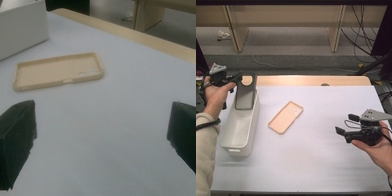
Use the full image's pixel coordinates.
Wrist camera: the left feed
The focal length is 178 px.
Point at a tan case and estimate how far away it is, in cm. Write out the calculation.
Position in the image: (58, 71)
Endpoints: (14, 78), (101, 64)
Size in the image = √((101 - 14)² + (78 - 64)²) = 88 px
Real size ≈ 17.0 cm
Depth = focal length · real size / size in the image = 178 · 17.0 / 88 = 34.4 cm
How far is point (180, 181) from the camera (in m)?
0.19
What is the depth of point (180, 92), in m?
0.29
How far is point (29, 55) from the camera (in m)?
0.40
